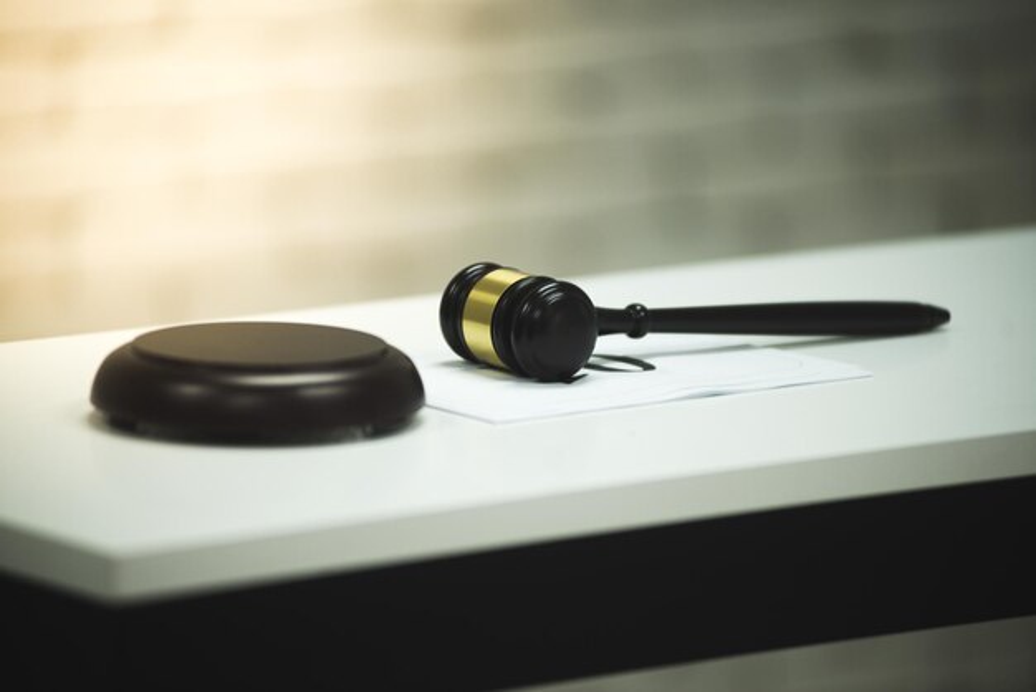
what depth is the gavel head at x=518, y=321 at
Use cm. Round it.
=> 95 cm
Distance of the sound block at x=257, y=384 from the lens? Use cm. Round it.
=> 87 cm
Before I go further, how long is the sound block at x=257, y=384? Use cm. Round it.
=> 11 cm
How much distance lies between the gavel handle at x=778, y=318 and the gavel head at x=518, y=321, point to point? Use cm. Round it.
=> 13 cm
